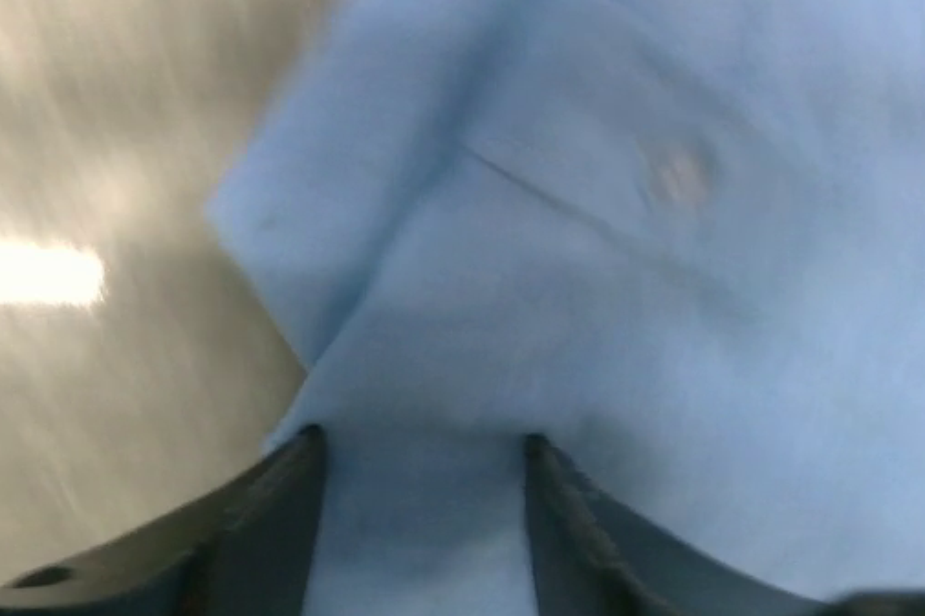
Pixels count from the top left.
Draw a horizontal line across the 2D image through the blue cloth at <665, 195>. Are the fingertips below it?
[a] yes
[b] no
a

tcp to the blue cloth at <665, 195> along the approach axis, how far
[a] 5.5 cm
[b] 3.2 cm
b

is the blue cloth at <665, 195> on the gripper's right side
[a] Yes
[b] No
a

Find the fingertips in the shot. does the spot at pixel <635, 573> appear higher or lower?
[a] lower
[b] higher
a

